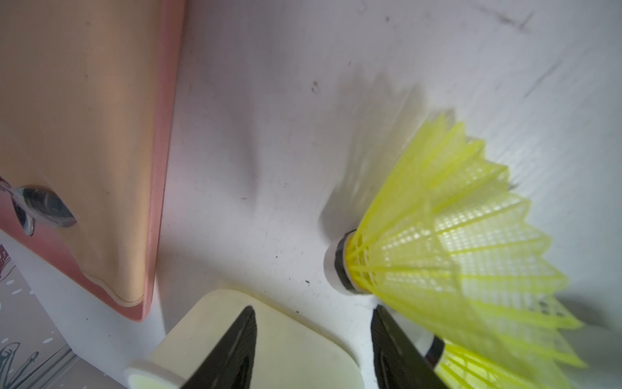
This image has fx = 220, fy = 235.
Aligning with the tan cloth located at (78, 47). Lateral correction? Vertical correction, in cm?
left by 11.5 / up by 10.0
how far do I still have to push forward to be even with the pink tray located at (55, 253)
Answer in cm.
12.4
How far in front of the end effector tip, along its axis, is the tan cloth located at (78, 47), in cm?
6.1
